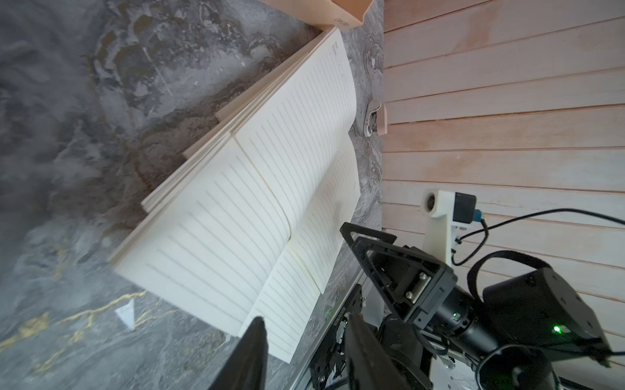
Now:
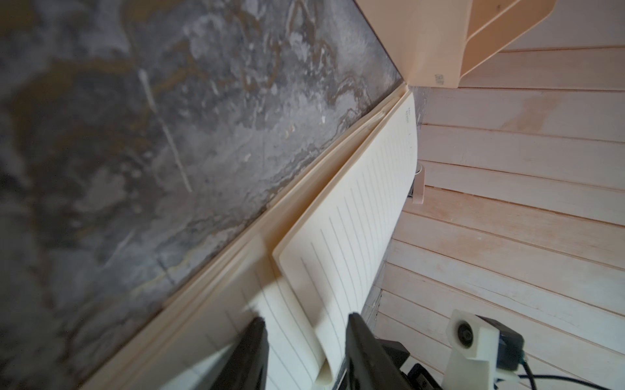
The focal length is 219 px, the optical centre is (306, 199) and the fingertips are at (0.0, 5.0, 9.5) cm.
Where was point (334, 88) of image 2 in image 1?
[245, 44]
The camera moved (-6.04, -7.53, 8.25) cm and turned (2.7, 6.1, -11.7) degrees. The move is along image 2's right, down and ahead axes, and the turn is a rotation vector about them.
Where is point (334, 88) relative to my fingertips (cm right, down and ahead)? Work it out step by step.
Match in image 1: (245, 44)
Lens distortion: small
Without the rotation = (245, 44) rotated by (-2.7, -6.1, 11.7) degrees = (254, 44)
Parallax in x = 254 - 334 = -80 px
Pixels from centre = 254 - 306 = -52 px
Depth = (focal length * move right - pixels from centre * move ahead) / parallax = (219 * (-6.04) - (-52) * 8.25) / (-80) = (-1322.76 - (-429)) / (-80) = -893.76 / (-80) = 11.2 cm
Right of the camera: about 1.4 cm
Down from the camera: about -5.3 cm
From the fingertips = (right, down, depth) - fingertips = (1.4, -5.3, 11.2) - (0.0, 5.0, 9.5) = (1.4, -10.3, 1.7) cm
Between the fingers? no
